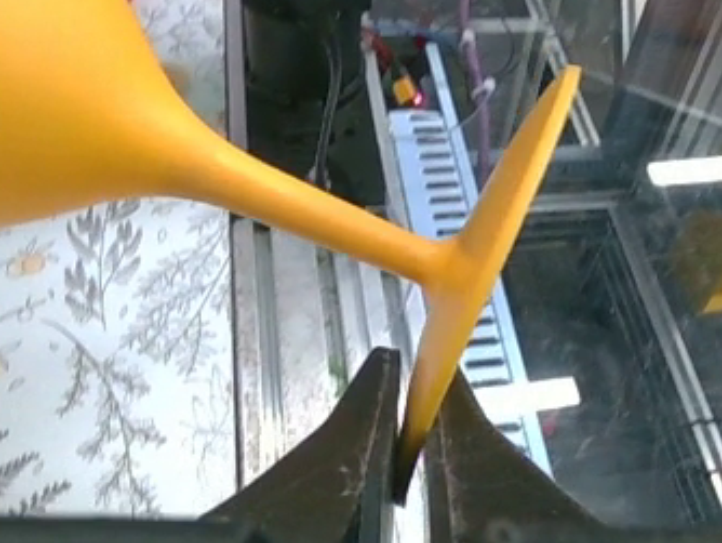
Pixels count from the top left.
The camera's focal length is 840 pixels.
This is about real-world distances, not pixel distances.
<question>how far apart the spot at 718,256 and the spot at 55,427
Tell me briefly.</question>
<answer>roughly 0.330 m</answer>
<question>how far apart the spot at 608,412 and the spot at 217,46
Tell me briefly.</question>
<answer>roughly 0.318 m</answer>
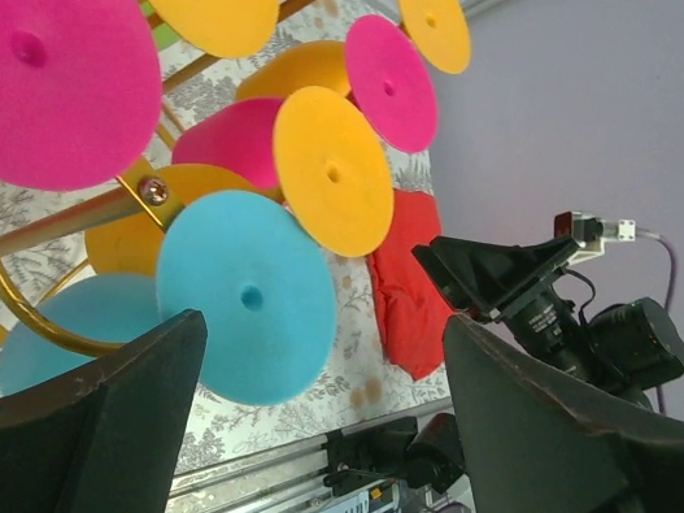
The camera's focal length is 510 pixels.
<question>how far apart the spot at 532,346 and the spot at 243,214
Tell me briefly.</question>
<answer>roughly 0.395 m</answer>
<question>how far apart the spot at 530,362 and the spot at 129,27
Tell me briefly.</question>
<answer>roughly 0.142 m</answer>
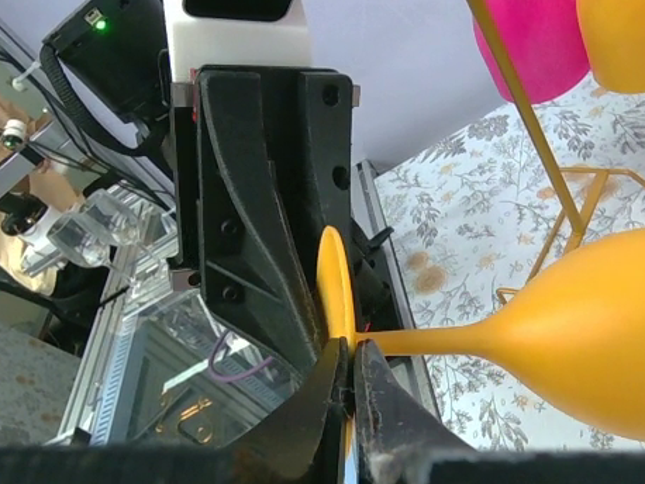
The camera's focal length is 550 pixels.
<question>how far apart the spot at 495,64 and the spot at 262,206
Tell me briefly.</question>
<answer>roughly 0.269 m</answer>
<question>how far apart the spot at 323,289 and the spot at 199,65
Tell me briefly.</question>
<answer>roughly 0.102 m</answer>
